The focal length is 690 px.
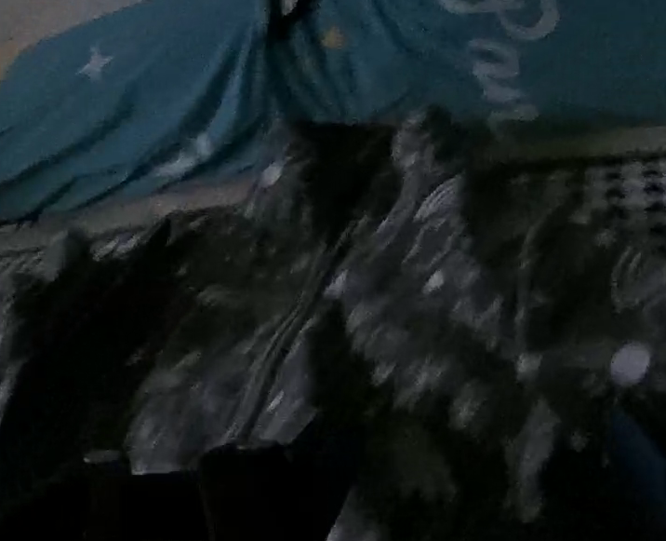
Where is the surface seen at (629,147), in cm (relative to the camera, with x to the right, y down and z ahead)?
(19.7, -8.3, 43.2)

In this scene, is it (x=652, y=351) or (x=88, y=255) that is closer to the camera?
(x=652, y=351)

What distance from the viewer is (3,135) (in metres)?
0.673

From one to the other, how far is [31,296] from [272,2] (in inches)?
11.21

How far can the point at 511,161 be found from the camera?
18.40 inches

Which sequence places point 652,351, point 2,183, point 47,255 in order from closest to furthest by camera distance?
1. point 652,351
2. point 47,255
3. point 2,183

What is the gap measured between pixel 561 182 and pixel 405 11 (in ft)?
0.567

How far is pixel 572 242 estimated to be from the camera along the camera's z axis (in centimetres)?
34.4

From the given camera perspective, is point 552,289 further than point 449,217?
No

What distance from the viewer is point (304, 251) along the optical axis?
44.5cm

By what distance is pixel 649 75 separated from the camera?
1.410ft

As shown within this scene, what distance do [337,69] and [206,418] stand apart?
29.8cm

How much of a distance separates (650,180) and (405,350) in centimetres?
20.3

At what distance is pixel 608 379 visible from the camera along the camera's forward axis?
266mm

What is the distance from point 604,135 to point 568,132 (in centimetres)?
2.6

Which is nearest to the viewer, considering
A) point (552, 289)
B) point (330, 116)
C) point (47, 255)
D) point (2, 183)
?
point (552, 289)

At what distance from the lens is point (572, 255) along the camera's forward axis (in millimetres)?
338

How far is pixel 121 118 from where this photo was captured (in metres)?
0.607

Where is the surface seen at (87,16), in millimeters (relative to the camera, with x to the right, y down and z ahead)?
(-268, -256, 663)

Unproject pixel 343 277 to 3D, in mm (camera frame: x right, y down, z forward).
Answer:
(6, 4, 408)

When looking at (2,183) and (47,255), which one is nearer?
(47,255)

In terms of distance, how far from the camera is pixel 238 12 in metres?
0.539

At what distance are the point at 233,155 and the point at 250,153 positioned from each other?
16 millimetres
